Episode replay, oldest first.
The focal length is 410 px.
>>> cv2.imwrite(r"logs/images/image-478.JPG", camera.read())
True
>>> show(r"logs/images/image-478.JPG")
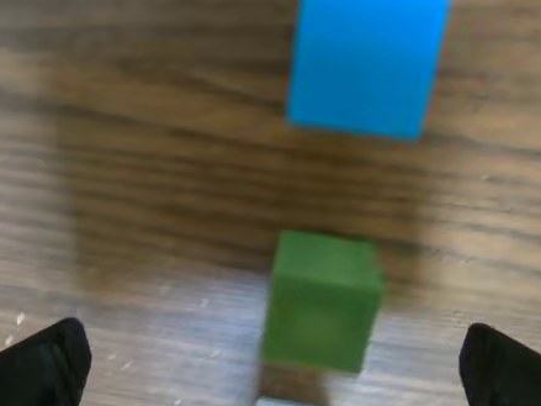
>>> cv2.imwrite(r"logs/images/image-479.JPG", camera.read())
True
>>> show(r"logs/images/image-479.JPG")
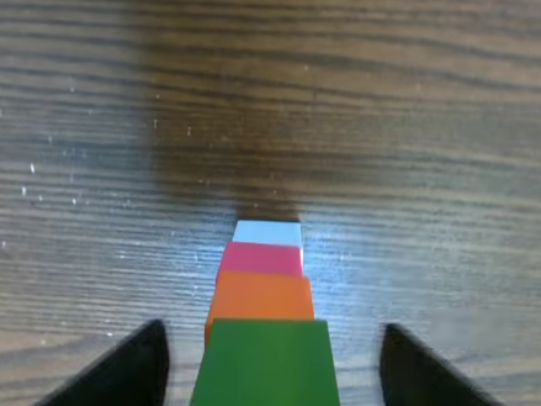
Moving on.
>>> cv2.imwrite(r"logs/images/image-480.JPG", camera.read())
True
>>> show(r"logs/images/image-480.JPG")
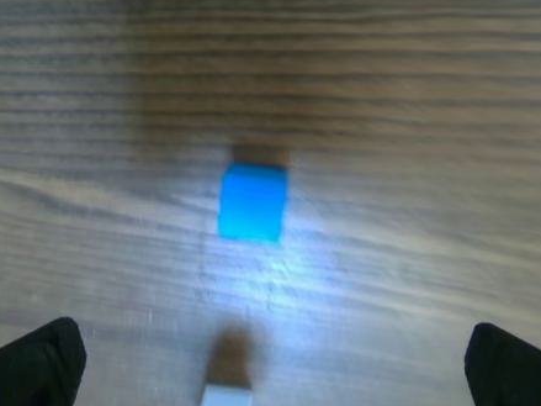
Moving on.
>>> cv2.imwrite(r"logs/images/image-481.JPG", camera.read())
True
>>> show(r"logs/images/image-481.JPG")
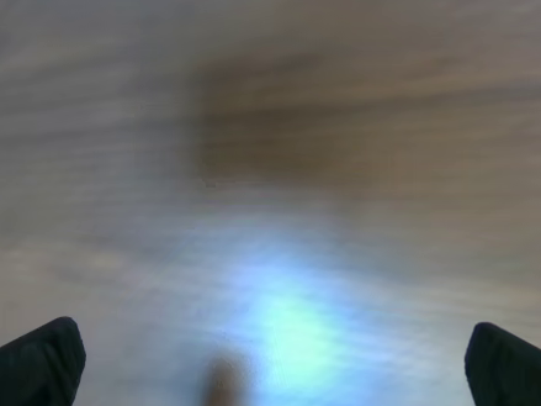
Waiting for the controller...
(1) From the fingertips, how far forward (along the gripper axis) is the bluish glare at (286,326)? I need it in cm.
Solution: approx. 10.4 centimeters
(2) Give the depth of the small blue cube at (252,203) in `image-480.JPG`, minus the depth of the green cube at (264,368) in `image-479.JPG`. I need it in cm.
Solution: 8.2 centimeters
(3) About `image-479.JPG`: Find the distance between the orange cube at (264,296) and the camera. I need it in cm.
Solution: approx. 10.4 centimeters
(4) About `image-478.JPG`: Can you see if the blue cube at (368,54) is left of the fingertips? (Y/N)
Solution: N
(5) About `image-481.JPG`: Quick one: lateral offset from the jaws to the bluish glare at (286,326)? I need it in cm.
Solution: right 0.6 centimeters
